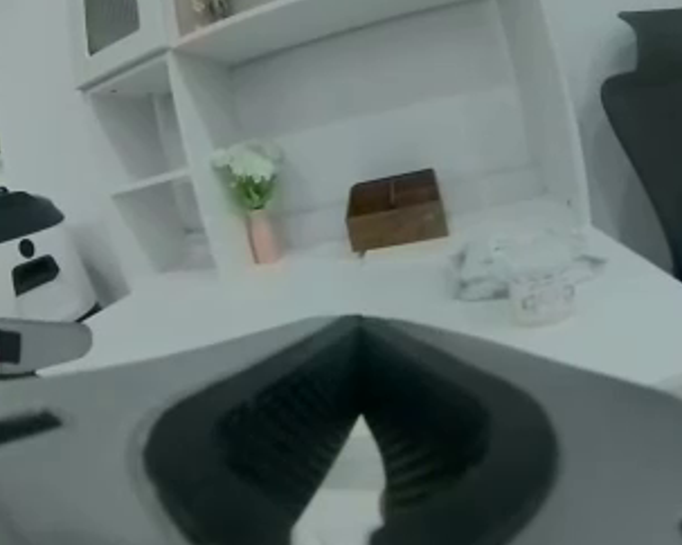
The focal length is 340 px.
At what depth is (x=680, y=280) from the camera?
519 mm

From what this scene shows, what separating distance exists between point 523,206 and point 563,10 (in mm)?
478

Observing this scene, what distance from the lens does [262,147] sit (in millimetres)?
665

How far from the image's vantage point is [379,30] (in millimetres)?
630

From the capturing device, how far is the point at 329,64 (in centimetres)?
68.8

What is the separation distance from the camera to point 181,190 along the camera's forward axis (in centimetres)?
90.5

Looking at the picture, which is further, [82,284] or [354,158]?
[82,284]

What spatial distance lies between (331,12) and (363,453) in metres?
0.688

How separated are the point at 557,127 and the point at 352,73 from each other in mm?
469

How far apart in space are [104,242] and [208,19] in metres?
0.815

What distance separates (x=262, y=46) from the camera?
2.101 ft

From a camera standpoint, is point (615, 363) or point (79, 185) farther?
point (79, 185)

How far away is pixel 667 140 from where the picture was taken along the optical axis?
470 millimetres

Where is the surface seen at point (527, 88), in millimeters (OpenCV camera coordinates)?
(386, -355, 558)

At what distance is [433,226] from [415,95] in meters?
0.315

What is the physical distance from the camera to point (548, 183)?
2.054 feet

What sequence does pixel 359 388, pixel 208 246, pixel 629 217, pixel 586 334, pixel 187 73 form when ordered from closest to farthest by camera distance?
pixel 359 388 < pixel 586 334 < pixel 187 73 < pixel 629 217 < pixel 208 246

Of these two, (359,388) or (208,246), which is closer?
(359,388)

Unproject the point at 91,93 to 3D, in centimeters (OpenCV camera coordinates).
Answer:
(-58.9, -35.8, 61.9)

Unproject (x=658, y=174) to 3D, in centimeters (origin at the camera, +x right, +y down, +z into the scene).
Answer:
(61.1, -14.1, 48.0)

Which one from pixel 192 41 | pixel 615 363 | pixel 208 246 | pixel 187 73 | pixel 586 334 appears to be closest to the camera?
pixel 615 363

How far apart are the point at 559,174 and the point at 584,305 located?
1.119ft

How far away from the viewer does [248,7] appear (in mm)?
657
